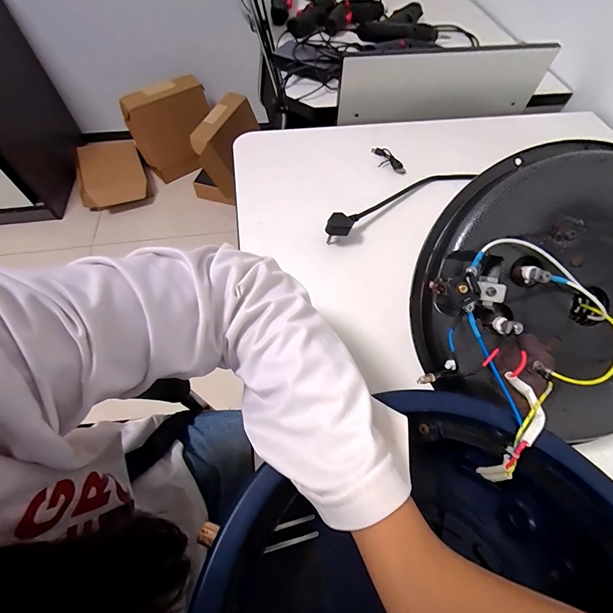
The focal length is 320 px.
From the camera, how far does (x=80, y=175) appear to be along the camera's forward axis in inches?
55.25

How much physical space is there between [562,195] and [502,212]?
0.05 metres

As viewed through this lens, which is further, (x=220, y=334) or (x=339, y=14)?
(x=339, y=14)

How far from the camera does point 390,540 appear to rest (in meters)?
0.15

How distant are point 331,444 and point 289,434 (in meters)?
0.03

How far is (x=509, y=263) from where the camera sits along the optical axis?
0.25 meters

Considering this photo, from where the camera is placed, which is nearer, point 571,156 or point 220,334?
point 220,334

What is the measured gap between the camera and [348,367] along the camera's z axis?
0.20 metres

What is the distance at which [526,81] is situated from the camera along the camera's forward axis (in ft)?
1.98

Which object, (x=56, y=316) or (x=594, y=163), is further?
(x=594, y=163)

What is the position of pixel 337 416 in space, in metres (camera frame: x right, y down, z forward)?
(0.017, 0.061, 0.177)

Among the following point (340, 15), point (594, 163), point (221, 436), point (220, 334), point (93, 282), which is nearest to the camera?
point (93, 282)

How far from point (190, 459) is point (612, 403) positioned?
476mm

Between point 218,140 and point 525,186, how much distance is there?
1260 mm

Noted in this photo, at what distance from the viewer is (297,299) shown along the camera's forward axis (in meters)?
0.22

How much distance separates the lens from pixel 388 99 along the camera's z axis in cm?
60.0

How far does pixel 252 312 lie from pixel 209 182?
1424 mm

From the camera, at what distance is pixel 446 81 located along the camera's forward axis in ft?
1.92

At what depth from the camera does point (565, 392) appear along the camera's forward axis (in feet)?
0.87

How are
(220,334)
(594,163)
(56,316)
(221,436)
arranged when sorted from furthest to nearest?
(221,436) → (594,163) → (220,334) → (56,316)

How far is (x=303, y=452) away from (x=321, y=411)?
2.5 centimetres

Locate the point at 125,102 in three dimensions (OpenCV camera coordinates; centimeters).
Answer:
(-75.2, -84.6, 132.1)

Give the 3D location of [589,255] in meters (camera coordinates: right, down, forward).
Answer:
(0.221, -0.040, 0.249)
